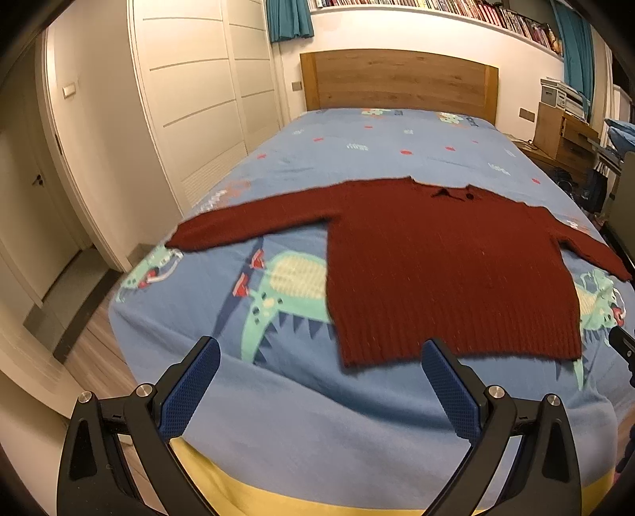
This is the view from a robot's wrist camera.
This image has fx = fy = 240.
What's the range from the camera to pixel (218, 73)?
99.1 centimetres.
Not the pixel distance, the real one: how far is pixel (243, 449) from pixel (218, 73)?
162.7 centimetres.
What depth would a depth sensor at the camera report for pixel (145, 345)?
33.9 centimetres.
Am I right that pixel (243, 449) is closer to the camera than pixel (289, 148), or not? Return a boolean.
True
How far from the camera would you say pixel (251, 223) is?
52.0 centimetres.
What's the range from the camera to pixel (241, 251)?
47.1 centimetres.
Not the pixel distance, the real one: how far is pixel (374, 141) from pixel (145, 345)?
105.3 centimetres.
